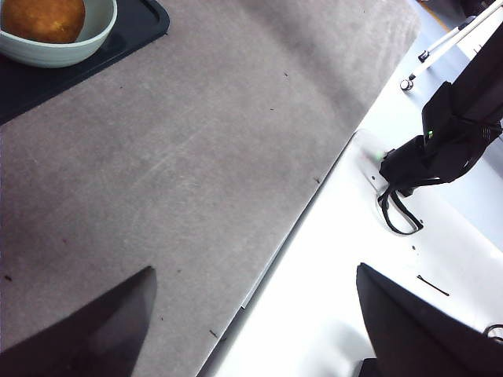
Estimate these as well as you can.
How far left/right must the TCP travel to sit in line with the bowl at pixel x=71, y=50? Tell me briefly. -> It comes to 0.154 m left.
How far is it, along the gripper's heading, from the fingertips to the bowl at pixel x=71, y=50? Tell me briefly. -> 0.212 m.
In the tool frame, what's the up-or-down component of the offset to the bowl at pixel x=71, y=50 from the tool axis? Tell me briefly. -> A correction of 0.074 m up.
